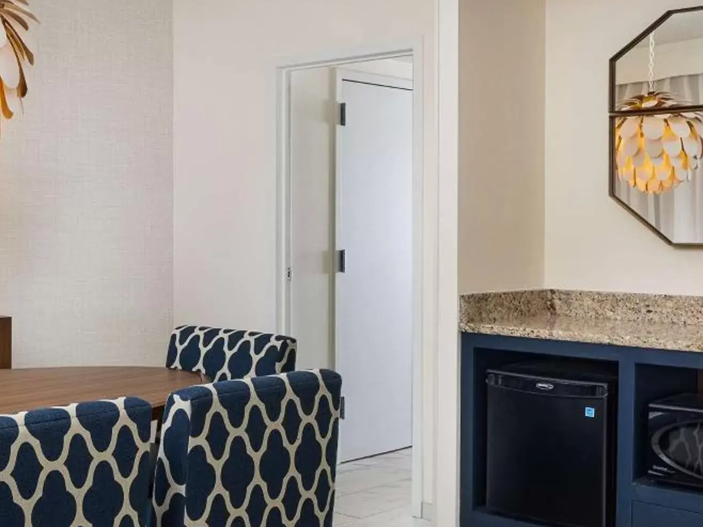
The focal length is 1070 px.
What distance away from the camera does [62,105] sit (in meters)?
4.98

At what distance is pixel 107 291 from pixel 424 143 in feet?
5.97

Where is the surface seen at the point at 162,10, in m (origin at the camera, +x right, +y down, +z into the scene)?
(-0.99, -1.32, 5.48)

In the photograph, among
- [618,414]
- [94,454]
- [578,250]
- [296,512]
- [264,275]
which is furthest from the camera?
[264,275]

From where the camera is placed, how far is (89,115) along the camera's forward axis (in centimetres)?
511

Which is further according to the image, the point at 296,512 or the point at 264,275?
the point at 264,275

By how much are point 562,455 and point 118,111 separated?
9.28ft

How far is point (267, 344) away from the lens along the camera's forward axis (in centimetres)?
339

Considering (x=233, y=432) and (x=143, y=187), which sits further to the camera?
(x=143, y=187)

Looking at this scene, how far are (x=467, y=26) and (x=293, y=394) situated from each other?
6.14 ft

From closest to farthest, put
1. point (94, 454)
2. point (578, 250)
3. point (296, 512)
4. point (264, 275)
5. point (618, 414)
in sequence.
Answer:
point (94, 454) < point (296, 512) < point (618, 414) < point (578, 250) < point (264, 275)

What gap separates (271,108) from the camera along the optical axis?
16.8ft

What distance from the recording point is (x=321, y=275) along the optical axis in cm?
540

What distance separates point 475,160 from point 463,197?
0.15 meters

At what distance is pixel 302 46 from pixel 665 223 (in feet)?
6.24

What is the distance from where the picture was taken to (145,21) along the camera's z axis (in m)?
5.39

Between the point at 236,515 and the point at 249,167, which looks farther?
the point at 249,167

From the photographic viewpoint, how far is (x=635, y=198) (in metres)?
4.03

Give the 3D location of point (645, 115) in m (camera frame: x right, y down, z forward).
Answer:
(1.06, -0.54, 4.01)

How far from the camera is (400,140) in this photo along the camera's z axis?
5.90 m

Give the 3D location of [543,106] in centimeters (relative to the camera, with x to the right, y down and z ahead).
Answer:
(75, -62, 430)

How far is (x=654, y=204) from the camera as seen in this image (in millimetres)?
3993

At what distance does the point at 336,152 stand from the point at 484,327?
6.16ft
